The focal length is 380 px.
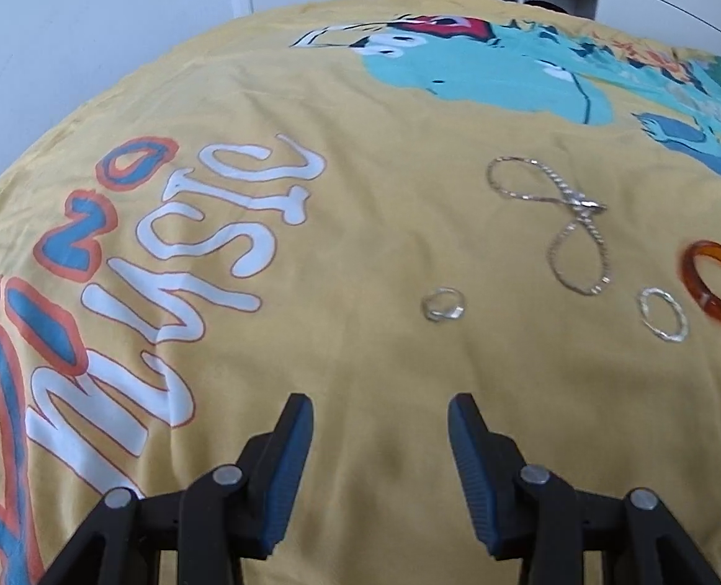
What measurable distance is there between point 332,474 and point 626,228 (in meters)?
0.249

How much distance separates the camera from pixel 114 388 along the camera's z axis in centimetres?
15.6

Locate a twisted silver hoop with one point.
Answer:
(663, 313)

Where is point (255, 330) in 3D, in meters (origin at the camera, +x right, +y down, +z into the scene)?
(-0.051, 0.018, 0.182)

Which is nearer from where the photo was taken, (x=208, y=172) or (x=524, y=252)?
(x=524, y=252)

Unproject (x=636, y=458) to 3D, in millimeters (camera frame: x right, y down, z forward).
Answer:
(127, 77, 130)

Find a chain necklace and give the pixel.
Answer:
(574, 202)

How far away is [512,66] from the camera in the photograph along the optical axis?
1.382 feet

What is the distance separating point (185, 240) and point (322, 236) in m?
0.088

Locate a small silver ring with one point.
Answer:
(442,306)

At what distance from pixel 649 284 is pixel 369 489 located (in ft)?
0.685

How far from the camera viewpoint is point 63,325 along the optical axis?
0.178 meters

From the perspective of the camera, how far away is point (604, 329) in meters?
0.176

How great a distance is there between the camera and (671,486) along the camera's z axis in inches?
4.59

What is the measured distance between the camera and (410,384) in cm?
16.4

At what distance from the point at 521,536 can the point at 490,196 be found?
8.83 inches

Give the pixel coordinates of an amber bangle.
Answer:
(719, 281)

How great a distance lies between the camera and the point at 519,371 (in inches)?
6.52

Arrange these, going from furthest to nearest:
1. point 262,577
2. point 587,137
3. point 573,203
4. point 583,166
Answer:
point 587,137
point 583,166
point 573,203
point 262,577

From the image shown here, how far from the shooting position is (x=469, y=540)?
11.9 centimetres

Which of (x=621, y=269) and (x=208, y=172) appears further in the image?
(x=208, y=172)
